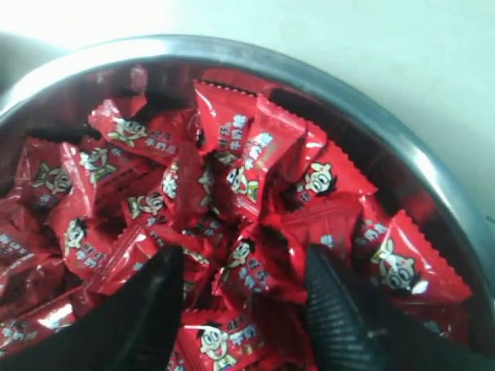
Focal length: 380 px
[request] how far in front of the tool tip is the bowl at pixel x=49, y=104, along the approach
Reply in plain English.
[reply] Around 4.1 cm to go.
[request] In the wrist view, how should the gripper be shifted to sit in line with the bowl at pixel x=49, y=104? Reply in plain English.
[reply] Translate 7.2 cm to the left and 4.5 cm up.
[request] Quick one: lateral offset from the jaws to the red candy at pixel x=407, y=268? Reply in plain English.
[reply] About 5.1 cm to the right, I think.
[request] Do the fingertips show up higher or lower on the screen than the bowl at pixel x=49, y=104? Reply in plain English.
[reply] The fingertips are lower in the photo.
